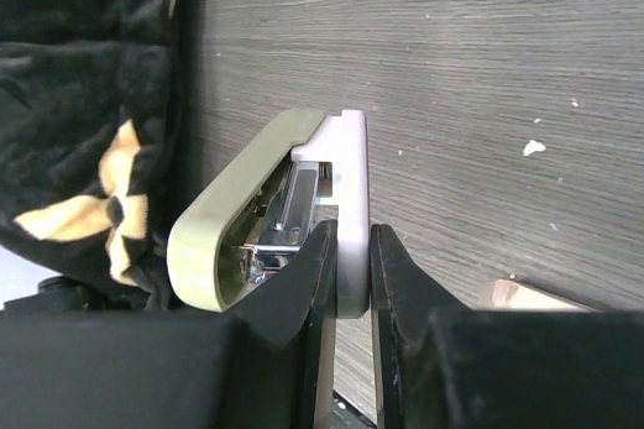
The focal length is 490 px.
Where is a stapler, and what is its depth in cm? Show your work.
Location: (237, 235)
Edge pixels: (183, 213), (368, 213)
Apparent size = 368 − 183 = 185 px
Real size ≈ 5.2 cm
Depth = focal length × real size ÷ apparent size = 490 × 5.2 ÷ 185 = 13.8 cm
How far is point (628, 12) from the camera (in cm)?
19.6
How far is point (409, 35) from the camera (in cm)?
27.9
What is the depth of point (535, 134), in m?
0.226
